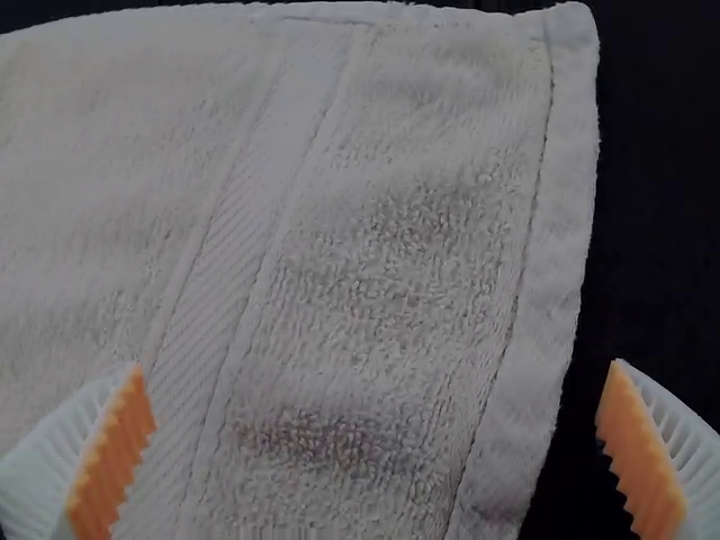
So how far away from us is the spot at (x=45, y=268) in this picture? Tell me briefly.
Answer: 15.7 centimeters.
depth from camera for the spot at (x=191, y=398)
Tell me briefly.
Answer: 13.4 centimeters from the camera.
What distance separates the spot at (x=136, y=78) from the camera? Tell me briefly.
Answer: Around 18.4 centimeters.
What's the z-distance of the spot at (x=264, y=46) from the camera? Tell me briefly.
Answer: Roughly 17.8 centimeters.
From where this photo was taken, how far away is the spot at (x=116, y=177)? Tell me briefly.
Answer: 16.7 centimeters, roughly.
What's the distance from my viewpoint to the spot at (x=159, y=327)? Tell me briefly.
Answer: Roughly 14.4 centimeters from the viewpoint.
